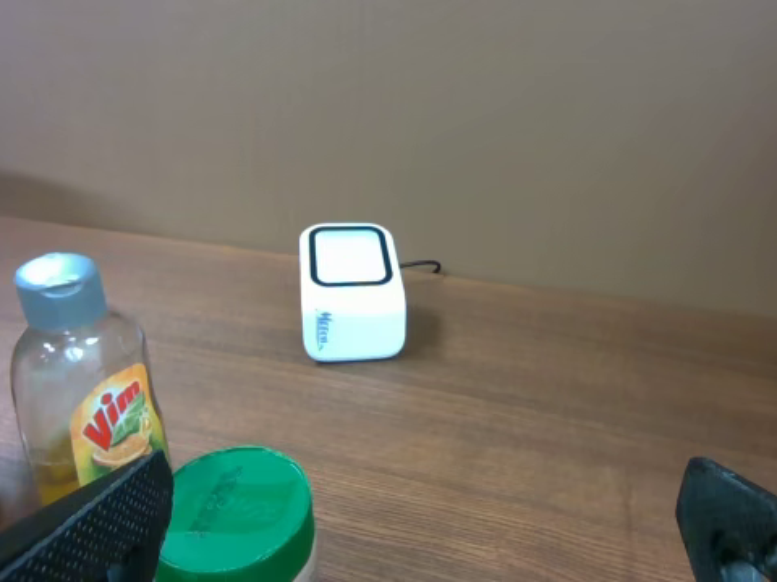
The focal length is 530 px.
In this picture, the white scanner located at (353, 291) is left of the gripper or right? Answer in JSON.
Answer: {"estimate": "left"}
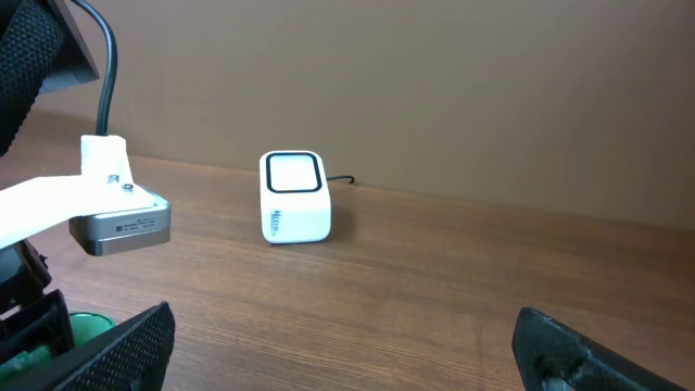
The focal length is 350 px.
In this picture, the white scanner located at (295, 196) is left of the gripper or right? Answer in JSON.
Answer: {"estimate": "left"}
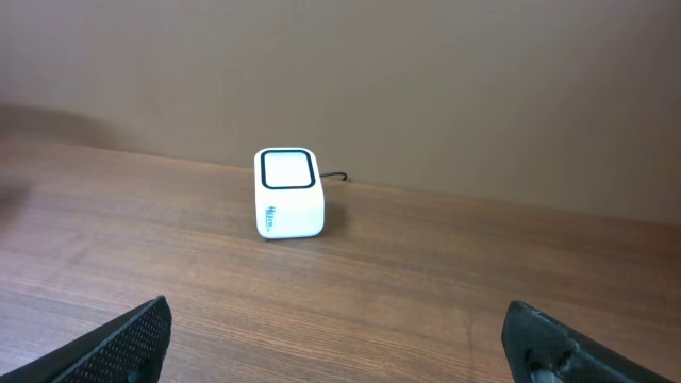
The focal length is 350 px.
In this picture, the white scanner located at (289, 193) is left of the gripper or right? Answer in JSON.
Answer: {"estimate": "left"}
